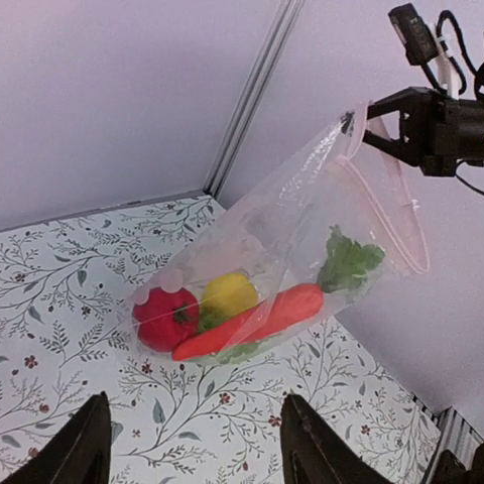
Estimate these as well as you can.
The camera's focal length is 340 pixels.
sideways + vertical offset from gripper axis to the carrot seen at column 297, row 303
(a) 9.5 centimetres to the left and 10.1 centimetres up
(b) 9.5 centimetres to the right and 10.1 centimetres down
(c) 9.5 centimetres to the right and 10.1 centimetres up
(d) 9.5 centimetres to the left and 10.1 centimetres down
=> (b) 9.5 centimetres to the right and 10.1 centimetres down
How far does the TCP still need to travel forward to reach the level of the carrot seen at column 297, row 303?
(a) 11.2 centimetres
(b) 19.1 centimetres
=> (b) 19.1 centimetres
